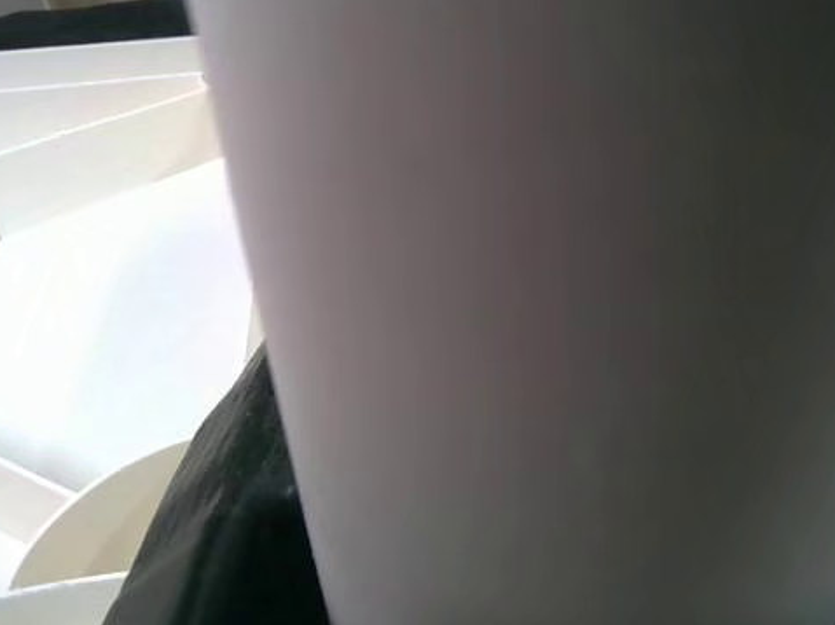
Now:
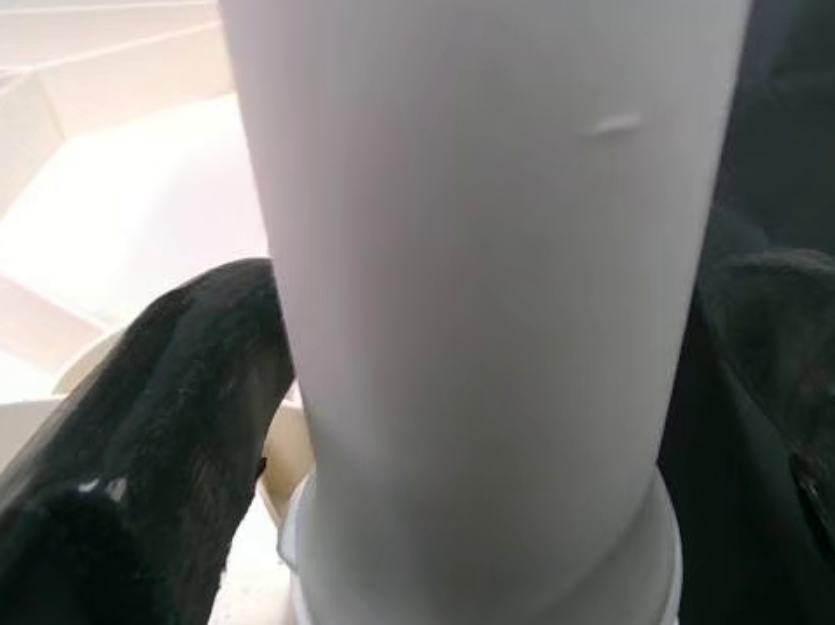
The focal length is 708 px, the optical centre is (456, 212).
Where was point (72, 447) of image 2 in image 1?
on the gripper
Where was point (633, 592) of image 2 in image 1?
out of view
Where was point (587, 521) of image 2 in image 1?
out of view
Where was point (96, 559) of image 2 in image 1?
out of view
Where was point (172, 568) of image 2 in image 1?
out of view
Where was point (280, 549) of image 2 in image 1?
out of view
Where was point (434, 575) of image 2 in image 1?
out of view
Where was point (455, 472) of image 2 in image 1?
out of view
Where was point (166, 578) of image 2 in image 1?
out of view
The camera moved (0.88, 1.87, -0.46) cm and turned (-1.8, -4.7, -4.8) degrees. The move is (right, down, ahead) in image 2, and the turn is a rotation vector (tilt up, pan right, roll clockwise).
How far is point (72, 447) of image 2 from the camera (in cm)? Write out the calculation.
Match in image 1: it moves with the camera, so can't triangulate
Estimated depth ≈ 6.0 cm
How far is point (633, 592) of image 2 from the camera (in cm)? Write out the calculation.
Match in image 1: out of view, so can't triangulate
Estimated depth ≈ 7.9 cm
